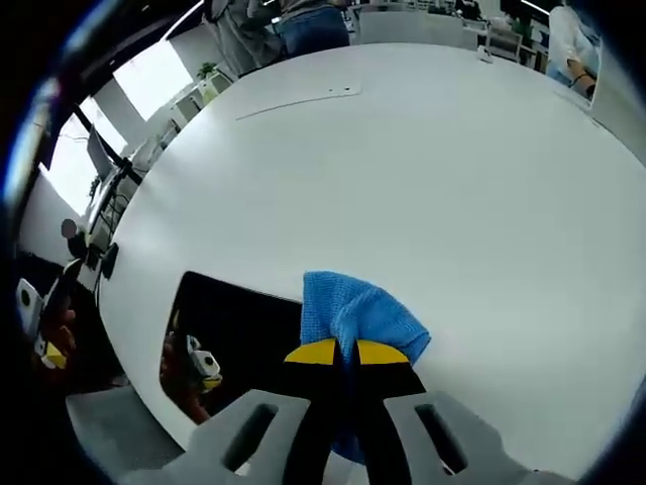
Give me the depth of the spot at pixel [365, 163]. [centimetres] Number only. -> 21.3
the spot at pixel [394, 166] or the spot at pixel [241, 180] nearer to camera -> spot at pixel [394, 166]
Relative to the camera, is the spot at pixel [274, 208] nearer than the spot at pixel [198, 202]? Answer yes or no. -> Yes
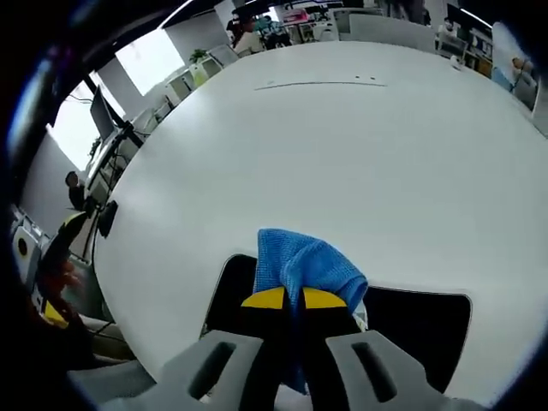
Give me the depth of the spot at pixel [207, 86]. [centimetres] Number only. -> 56.2
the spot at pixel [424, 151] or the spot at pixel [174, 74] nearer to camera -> spot at pixel [424, 151]
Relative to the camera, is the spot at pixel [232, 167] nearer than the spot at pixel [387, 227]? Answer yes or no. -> No
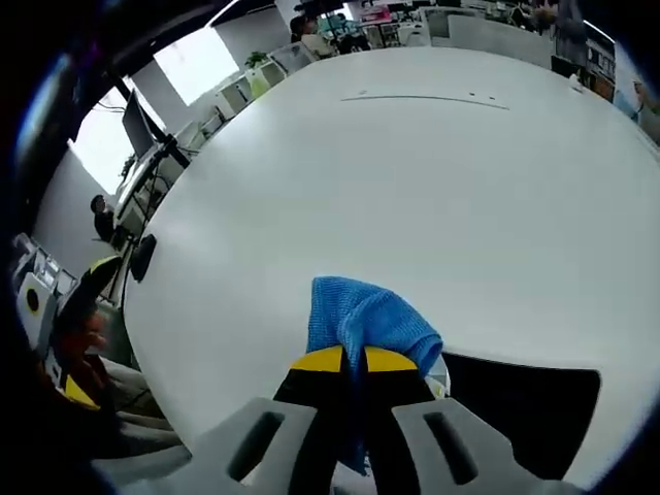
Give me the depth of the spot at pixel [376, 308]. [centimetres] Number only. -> 11.2
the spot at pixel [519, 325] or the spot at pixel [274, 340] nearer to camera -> spot at pixel [519, 325]
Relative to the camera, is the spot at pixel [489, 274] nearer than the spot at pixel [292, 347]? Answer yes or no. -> Yes
